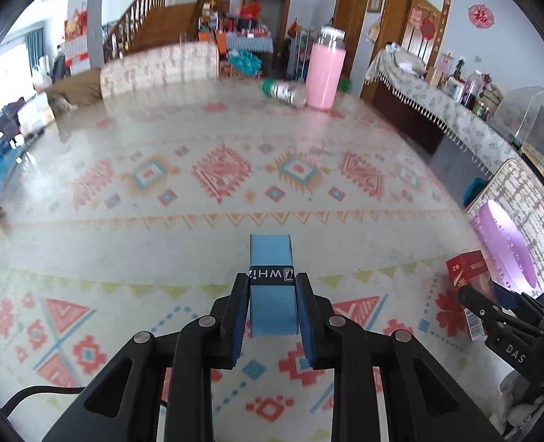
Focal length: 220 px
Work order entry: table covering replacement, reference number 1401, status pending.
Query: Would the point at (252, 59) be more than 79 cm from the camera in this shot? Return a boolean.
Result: True
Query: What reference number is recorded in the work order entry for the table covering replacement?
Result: The recorded reference number is 1401.
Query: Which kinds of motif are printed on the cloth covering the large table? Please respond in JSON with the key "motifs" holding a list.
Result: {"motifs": ["flowers", "triangles", "diamonds"]}
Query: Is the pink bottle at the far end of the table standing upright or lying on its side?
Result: Standing upright
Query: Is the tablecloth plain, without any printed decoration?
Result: No, the tablecloth is printed with decorative motifs.
